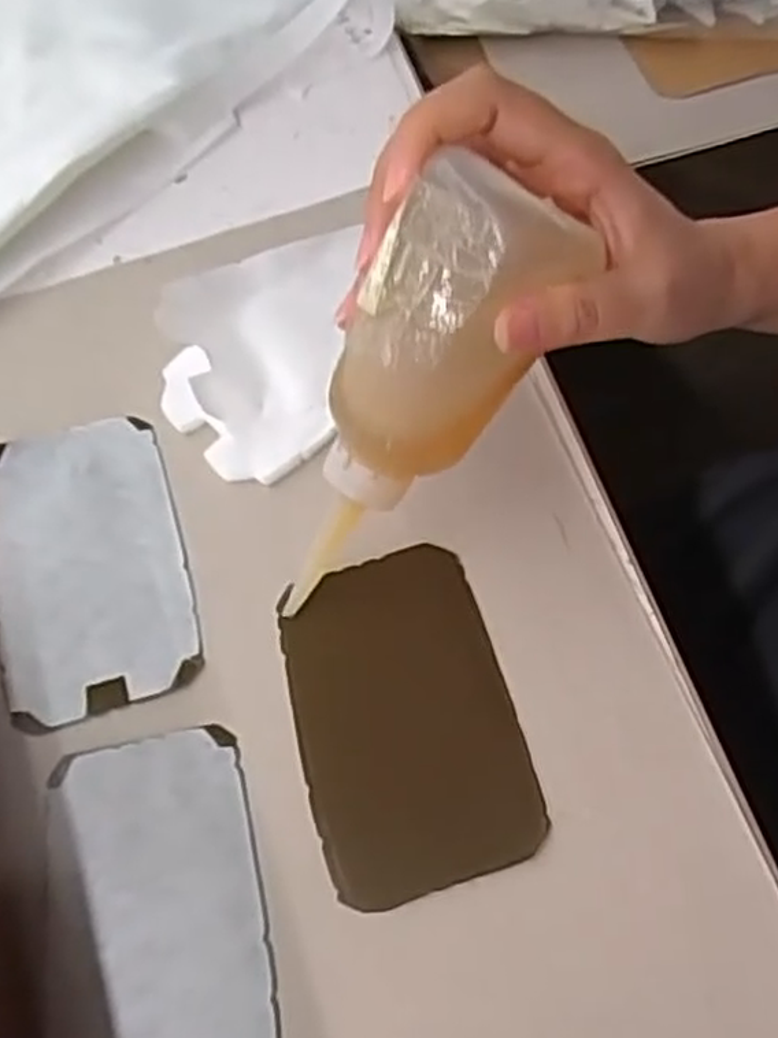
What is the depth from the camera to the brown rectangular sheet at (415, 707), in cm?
33.5
